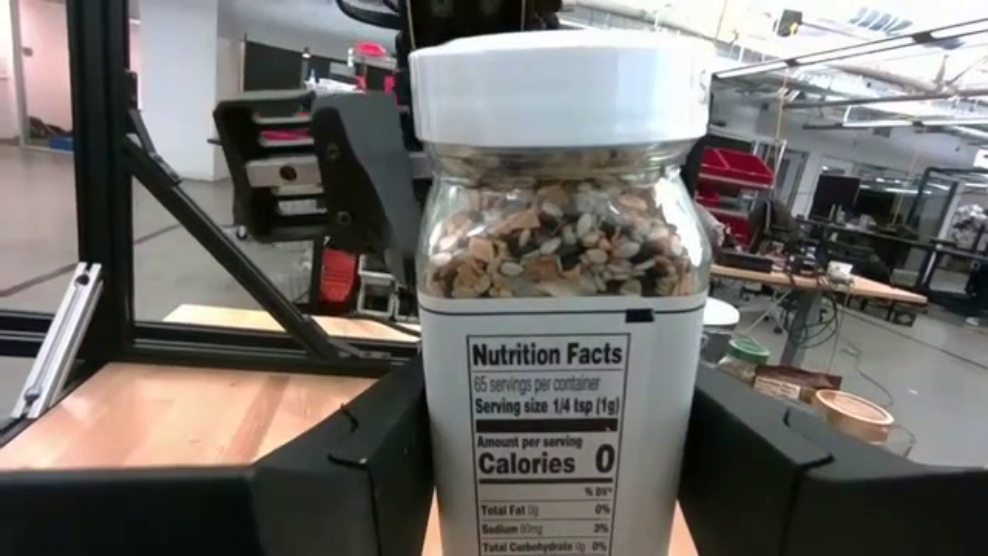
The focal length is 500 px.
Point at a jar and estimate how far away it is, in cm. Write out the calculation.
Pixel: (564, 260)
Edges: (419, 293), (704, 293)
Apparent size = 704 − 419 = 285 px
Real size ≈ 3.9 cm
Depth = focal length × real size ÷ apparent size = 500 × 3.9 ÷ 285 = 6.8 cm
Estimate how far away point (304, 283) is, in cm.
273.5
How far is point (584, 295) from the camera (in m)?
0.065
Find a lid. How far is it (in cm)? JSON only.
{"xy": [592, 87], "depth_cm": 5.8}
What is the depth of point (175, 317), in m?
0.638
